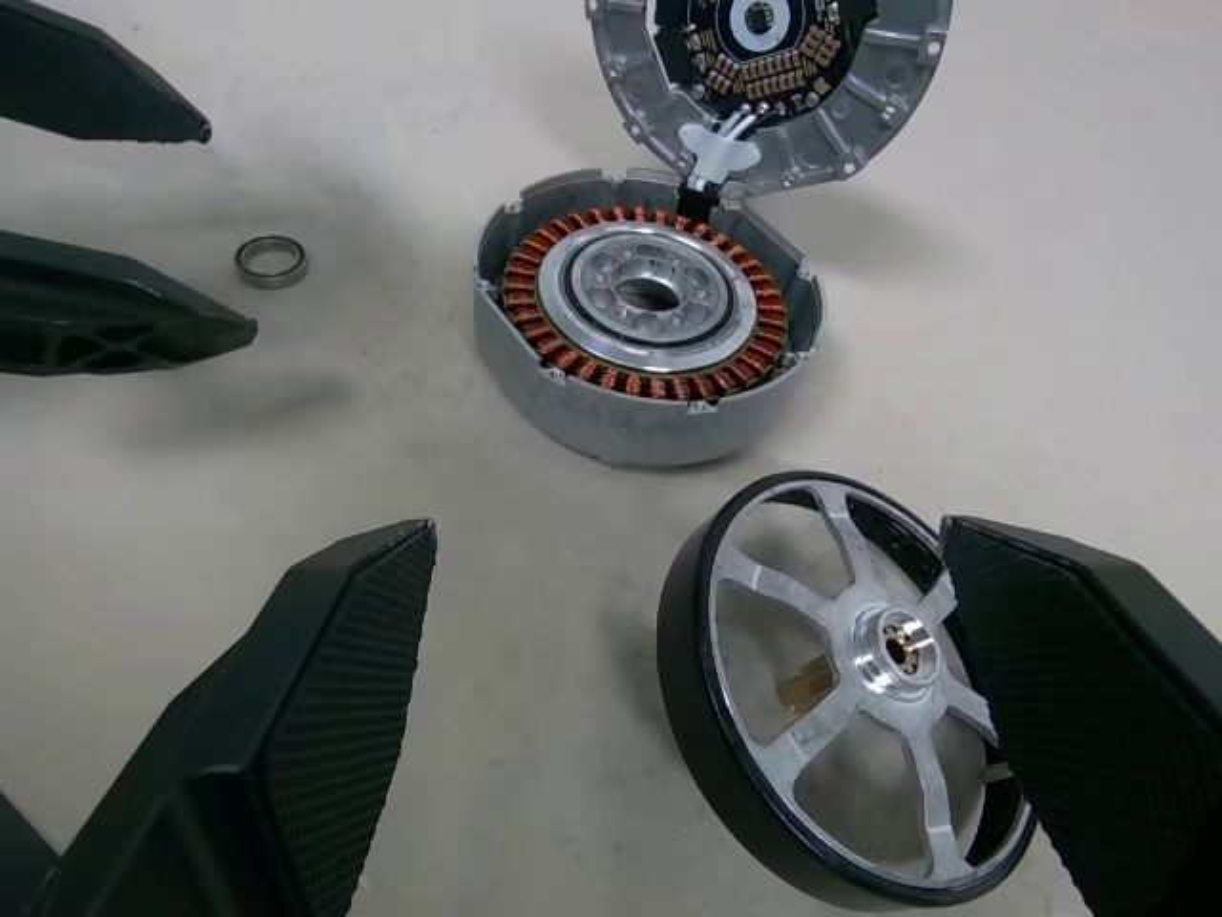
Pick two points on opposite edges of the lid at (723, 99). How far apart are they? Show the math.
Physical span ≈ 8.3 cm
Edge pixels: (615, 99), (919, 99)
Span in pixels = 919 − 615 = 304 px
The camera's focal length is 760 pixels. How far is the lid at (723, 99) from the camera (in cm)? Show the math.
Depth = focal length × physical span ÷ span in pixels = 760 × 8.3 ÷ 304 = 20.8 cm
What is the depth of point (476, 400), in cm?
19.4
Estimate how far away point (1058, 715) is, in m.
0.076
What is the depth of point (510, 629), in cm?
16.0
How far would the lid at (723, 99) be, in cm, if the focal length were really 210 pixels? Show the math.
Depth = focal length × physical span ÷ span in pixels = 210 × 8.3 ÷ 304 = 5.7 cm
